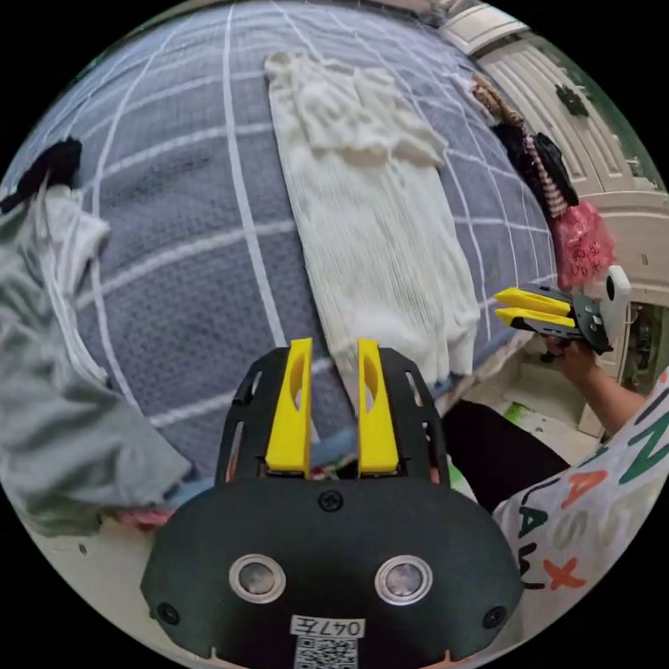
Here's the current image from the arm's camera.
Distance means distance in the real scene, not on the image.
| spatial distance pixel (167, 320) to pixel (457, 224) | 15.8 inches |
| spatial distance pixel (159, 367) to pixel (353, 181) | 10.9 inches |
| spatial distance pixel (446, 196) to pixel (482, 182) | 6.1 inches |
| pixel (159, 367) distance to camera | 5.9 inches |
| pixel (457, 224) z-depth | 10.6 inches |
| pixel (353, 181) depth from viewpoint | 7.6 inches |
